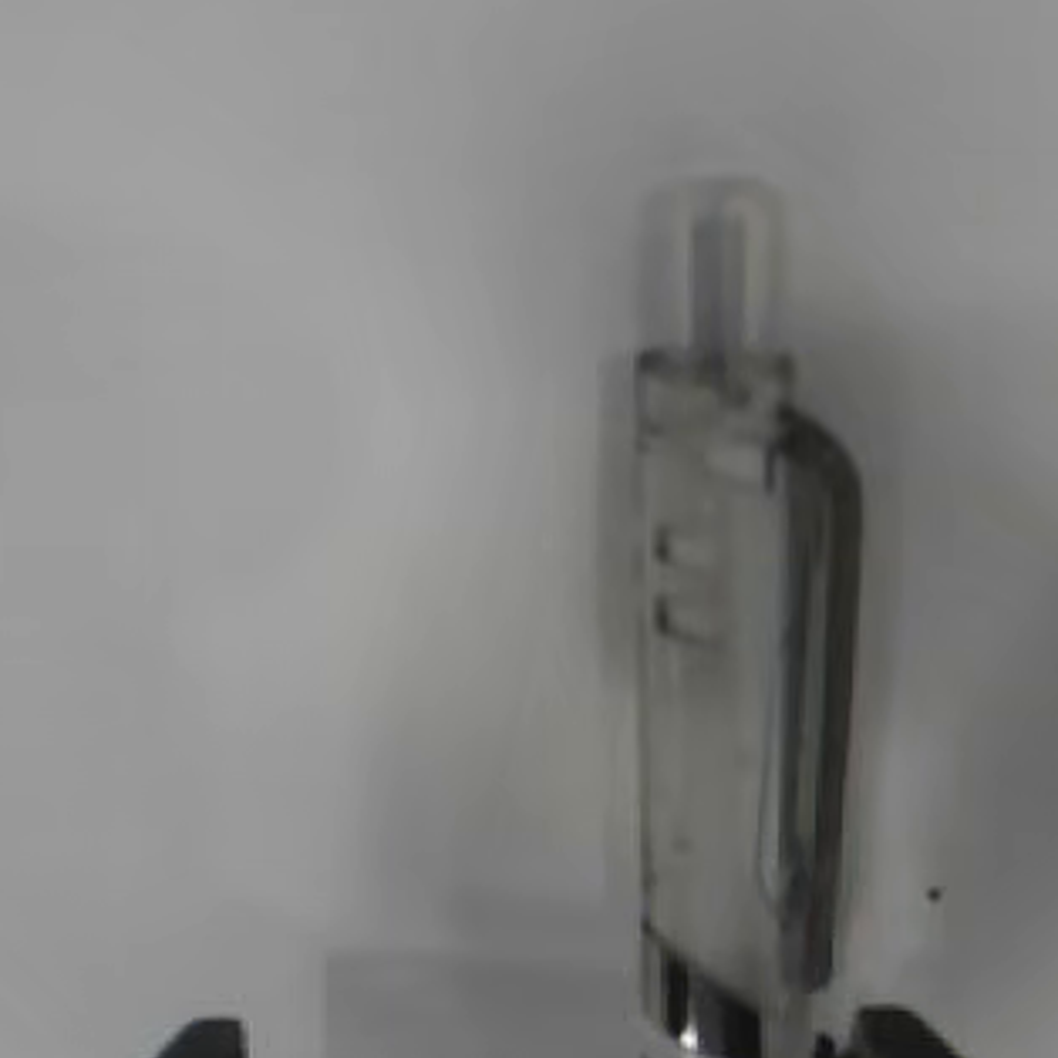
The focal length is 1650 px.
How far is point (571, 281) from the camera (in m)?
0.116
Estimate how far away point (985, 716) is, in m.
0.122
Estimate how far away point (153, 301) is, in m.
0.120
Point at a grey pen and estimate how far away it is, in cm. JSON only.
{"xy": [749, 490], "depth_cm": 11.0}
